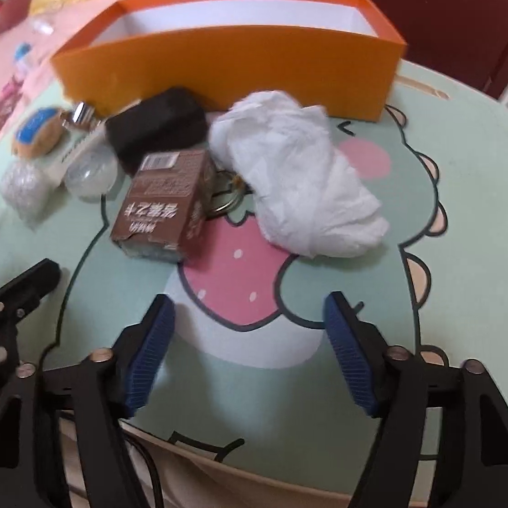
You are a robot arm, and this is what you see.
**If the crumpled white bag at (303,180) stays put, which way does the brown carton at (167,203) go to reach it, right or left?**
right

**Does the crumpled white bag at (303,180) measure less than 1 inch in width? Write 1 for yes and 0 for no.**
0

